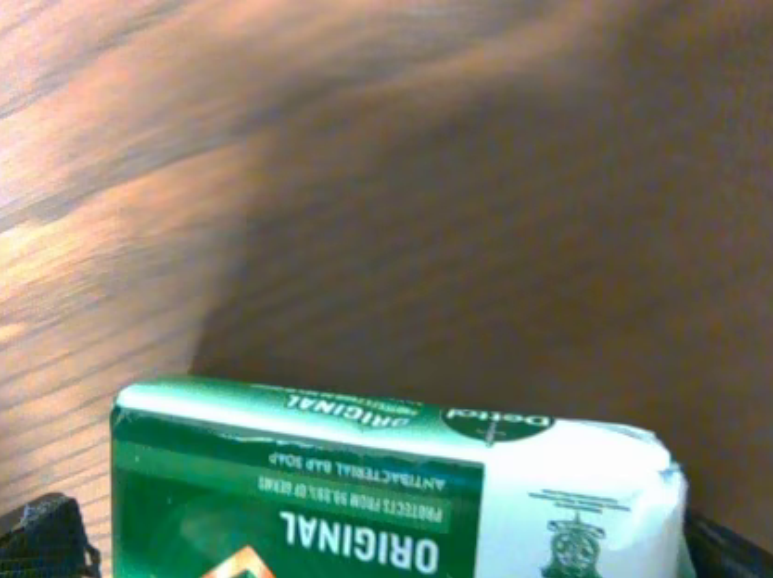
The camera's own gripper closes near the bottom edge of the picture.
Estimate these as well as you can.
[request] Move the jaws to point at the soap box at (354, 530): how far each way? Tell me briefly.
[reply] Move the gripper 0.000 m left and 0.013 m up.
